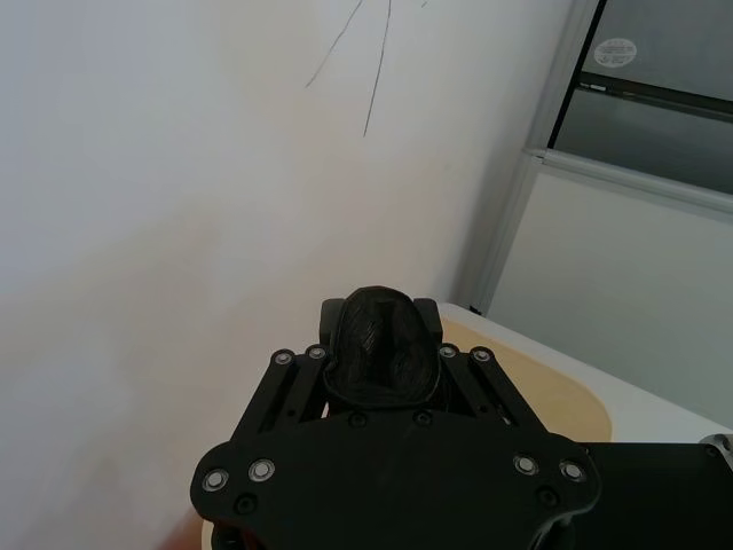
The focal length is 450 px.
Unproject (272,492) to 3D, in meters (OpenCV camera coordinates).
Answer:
(-0.020, 0.046, 0.095)

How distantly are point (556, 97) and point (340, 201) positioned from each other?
89.2cm

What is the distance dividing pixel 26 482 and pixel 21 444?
22 mm

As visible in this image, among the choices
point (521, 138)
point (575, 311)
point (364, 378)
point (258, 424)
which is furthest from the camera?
point (521, 138)

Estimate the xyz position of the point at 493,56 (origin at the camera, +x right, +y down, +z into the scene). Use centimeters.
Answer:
(16.5, -28.3, 57.8)

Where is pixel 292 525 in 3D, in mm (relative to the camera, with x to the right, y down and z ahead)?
(-14, 49, 88)

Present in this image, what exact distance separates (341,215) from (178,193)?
0.173 meters

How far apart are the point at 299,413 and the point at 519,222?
743mm

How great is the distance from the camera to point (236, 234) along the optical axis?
26.0 centimetres

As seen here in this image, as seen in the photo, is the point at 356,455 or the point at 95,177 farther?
the point at 95,177

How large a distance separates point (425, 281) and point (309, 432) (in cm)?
59.0

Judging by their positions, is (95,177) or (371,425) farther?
(95,177)

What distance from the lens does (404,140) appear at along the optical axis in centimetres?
42.2

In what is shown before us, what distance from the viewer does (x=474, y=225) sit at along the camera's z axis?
886 millimetres

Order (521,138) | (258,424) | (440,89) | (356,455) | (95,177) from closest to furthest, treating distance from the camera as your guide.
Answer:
(356,455), (258,424), (95,177), (440,89), (521,138)

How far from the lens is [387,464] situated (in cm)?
10.0

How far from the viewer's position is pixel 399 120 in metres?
0.396

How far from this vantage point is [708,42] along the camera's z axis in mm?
891

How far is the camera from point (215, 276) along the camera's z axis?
259 mm

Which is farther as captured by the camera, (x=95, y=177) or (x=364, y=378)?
(x=95, y=177)

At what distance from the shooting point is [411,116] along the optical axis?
1.370 ft

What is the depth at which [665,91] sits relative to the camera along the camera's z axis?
945mm

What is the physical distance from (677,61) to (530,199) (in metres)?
0.496
